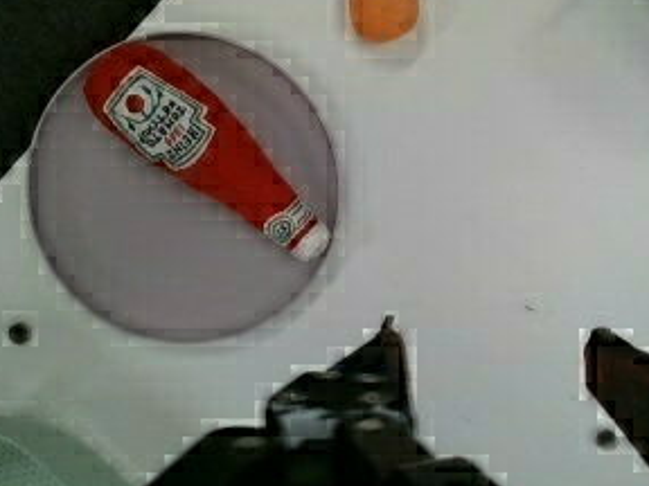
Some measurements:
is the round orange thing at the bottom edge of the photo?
no, it's at the top edge

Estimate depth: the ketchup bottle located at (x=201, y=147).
51.5 centimetres

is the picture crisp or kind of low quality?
low quality, with blocky compression

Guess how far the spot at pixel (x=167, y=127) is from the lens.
51.1 centimetres

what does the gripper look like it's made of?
dark metal or plastic

